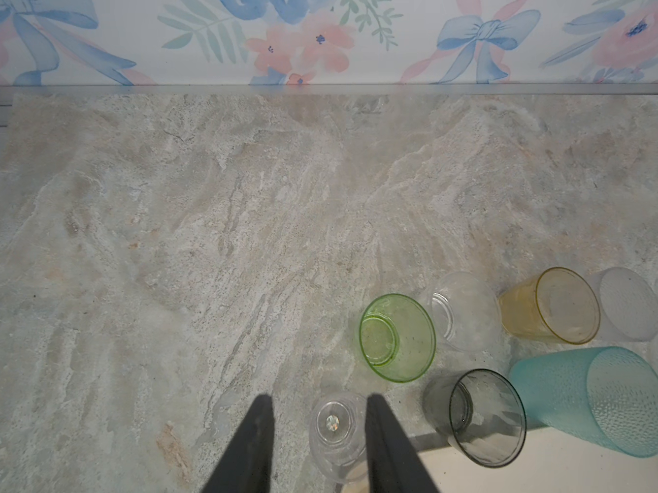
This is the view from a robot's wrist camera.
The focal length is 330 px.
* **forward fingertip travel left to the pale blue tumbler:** 0.126 meters
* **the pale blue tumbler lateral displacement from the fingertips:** right by 0.230 meters
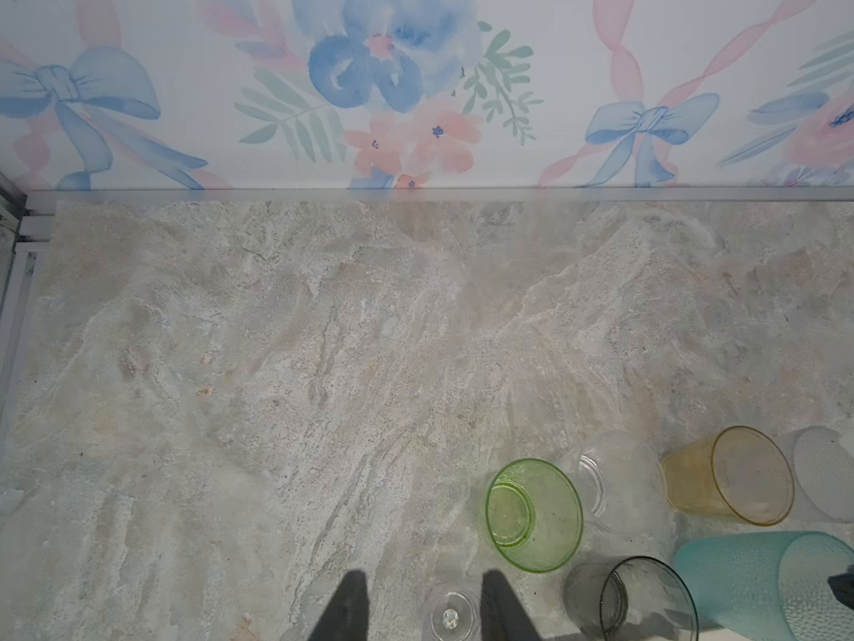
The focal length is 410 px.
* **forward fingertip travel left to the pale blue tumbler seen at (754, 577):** 0.127 meters
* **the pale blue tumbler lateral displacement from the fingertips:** right by 0.229 meters
